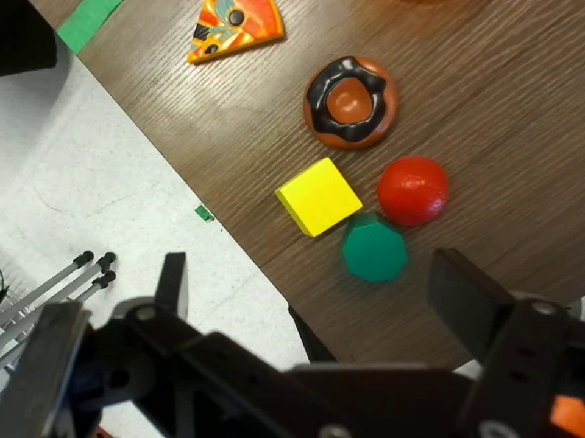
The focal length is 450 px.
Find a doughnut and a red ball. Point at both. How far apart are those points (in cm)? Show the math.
Doughnut: at (349, 102), depth ≈ 28.3 cm
Red ball: at (414, 190), depth ≈ 27.4 cm
Offset in the image plane ≈ 6.8 cm
Depth offset = 28.3 − 27.4 = 0.9 cm
Total distance = √(offset in the image plane² + depth offset²) = √(6.8² + 0.9²) = 6.9 cm
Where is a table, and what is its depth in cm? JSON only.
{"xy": [206, 134], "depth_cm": 33.4}
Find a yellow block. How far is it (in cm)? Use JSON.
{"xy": [319, 198], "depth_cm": 29.7}
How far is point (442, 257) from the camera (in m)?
0.152
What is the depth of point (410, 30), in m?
0.288
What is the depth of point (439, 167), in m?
0.277
